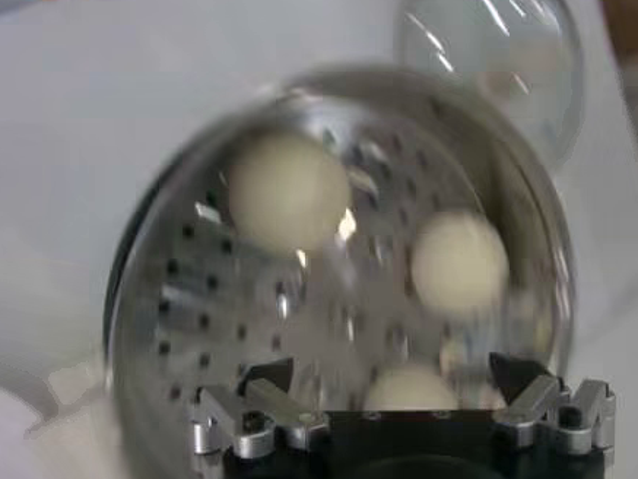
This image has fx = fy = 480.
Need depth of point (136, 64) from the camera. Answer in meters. 0.413
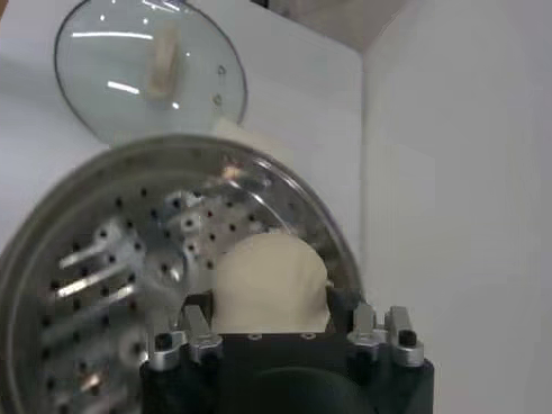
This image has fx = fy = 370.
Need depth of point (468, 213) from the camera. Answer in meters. 0.497
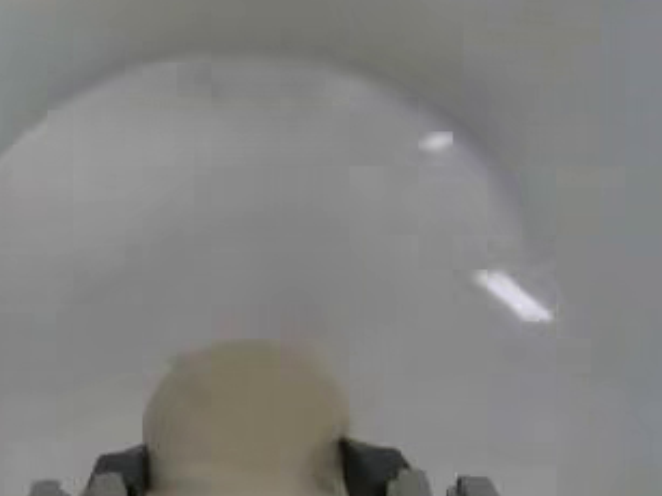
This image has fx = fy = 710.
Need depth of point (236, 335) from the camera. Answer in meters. 0.312
